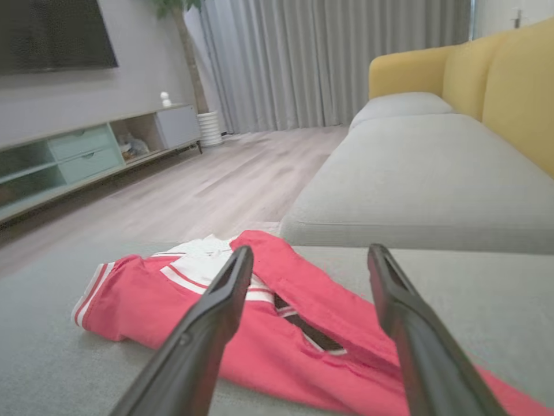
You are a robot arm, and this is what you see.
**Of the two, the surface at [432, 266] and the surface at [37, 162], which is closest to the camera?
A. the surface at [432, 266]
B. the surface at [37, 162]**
A

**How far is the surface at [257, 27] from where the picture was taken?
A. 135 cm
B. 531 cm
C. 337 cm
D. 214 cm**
C

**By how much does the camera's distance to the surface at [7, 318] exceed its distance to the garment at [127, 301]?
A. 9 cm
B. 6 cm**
A

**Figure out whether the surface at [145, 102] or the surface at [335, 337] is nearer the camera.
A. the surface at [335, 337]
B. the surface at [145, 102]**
A

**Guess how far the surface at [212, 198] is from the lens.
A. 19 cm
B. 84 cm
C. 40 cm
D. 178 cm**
D

